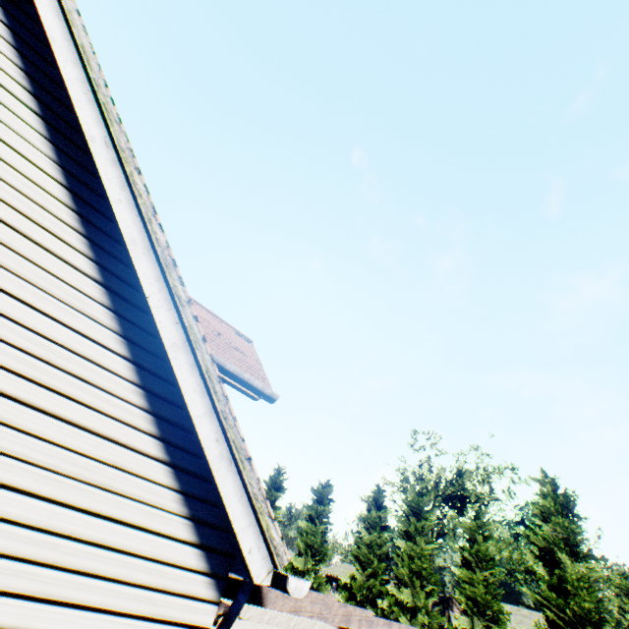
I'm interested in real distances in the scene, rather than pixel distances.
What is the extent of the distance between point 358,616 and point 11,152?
6.19 meters

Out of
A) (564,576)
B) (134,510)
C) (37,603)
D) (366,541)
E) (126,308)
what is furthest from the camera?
(366,541)

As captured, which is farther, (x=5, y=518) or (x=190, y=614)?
(x=190, y=614)

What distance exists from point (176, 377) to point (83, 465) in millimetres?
904

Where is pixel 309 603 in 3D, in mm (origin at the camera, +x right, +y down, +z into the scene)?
(-60, 3239, 3520)

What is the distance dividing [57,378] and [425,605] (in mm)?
31767

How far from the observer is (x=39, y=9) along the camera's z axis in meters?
2.94

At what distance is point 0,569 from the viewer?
6.57 ft

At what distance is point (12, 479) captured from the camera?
2160 millimetres

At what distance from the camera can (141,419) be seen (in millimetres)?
2805

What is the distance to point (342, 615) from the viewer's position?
3758mm

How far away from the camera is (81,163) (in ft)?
10.4

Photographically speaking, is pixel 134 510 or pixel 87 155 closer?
pixel 134 510

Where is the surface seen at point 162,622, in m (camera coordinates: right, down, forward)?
(-1.19, 2.41, 2.46)

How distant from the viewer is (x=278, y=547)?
2.78 metres

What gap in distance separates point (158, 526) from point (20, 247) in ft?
8.51

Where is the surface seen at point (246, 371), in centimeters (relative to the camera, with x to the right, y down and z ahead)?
(-108, 91, 498)

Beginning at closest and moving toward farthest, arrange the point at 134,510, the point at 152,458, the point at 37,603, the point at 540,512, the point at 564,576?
the point at 37,603 → the point at 134,510 → the point at 152,458 → the point at 564,576 → the point at 540,512

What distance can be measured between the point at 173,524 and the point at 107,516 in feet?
1.76

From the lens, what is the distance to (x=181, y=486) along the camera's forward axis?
2.85m

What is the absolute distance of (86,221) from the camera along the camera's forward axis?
119 inches

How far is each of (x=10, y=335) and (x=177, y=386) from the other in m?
1.26
